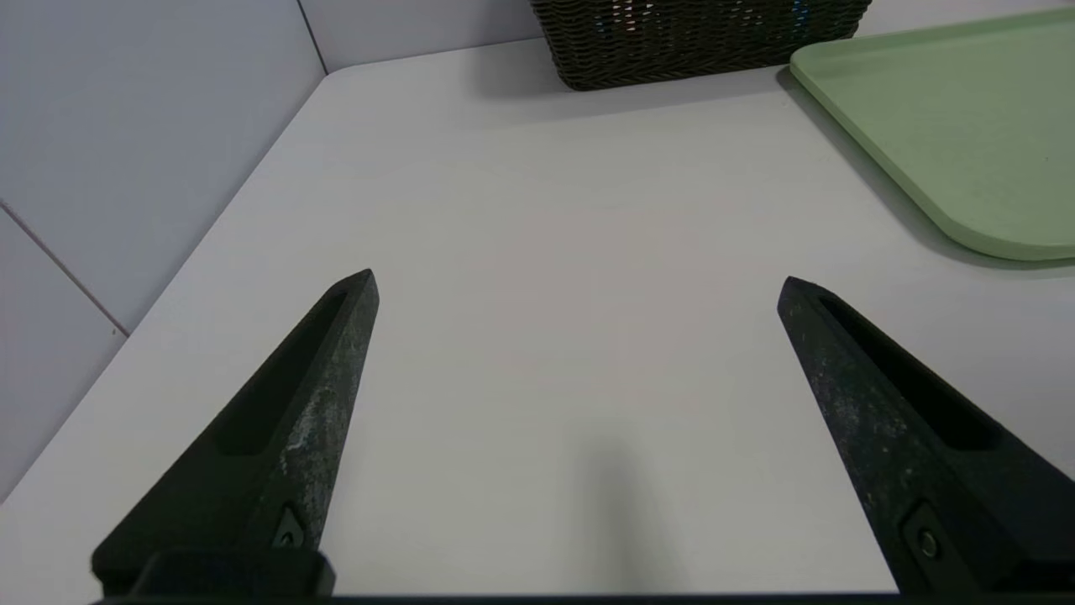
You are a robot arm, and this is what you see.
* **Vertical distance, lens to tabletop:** 18.1 cm
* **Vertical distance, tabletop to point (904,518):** 9.4 cm
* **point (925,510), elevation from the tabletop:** 10.0 cm
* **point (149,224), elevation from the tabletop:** 3.2 cm
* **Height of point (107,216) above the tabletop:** 5.3 cm
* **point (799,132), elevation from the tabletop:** 0.0 cm
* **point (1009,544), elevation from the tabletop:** 11.0 cm
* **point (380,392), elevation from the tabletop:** 0.0 cm
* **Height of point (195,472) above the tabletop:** 12.5 cm
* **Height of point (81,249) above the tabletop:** 5.0 cm
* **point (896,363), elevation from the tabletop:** 10.3 cm
